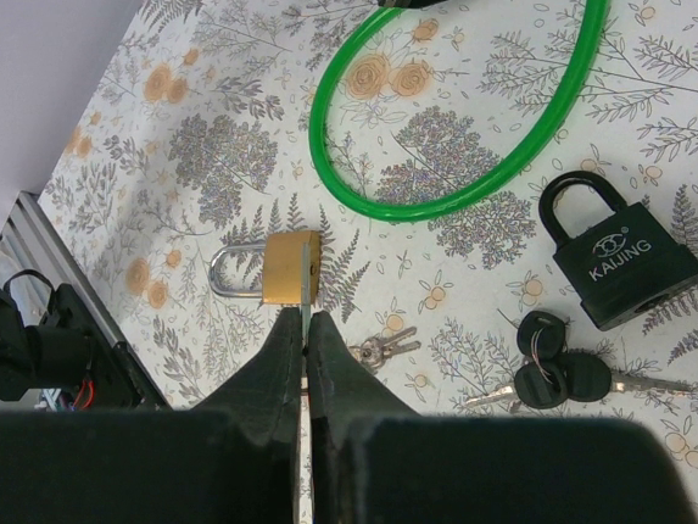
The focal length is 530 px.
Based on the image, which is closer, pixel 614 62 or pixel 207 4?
pixel 614 62

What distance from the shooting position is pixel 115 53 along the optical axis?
2.228 ft

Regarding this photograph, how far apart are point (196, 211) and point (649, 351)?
383 millimetres

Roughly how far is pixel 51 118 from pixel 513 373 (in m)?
0.664

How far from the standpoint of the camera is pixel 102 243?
572mm

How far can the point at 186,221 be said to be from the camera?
504 millimetres

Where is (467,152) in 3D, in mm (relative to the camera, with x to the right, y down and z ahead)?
(80, -75, 366)

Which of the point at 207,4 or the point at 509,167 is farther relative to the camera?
the point at 207,4

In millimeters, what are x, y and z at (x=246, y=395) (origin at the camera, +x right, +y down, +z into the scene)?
(-17, 22, 85)

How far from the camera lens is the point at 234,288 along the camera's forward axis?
17.90 inches

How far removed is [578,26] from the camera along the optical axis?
342mm

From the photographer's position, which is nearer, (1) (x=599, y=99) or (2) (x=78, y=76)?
(1) (x=599, y=99)

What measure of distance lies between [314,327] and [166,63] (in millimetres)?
543

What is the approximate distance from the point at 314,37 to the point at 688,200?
0.316 meters

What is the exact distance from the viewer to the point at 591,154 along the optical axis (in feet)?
1.065

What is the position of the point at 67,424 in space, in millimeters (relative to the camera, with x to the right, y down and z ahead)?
(-18, 11, 33)

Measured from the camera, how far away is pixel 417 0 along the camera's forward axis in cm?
36.6

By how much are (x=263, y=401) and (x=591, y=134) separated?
12.10 inches

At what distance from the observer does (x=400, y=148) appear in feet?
1.293

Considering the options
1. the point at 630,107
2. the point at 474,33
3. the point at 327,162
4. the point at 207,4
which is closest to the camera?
the point at 630,107

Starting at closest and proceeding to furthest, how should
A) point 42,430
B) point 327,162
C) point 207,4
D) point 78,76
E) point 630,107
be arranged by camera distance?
point 42,430 < point 630,107 < point 327,162 < point 207,4 < point 78,76

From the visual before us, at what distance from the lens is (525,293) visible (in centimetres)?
32.9

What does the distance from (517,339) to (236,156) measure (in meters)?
0.298
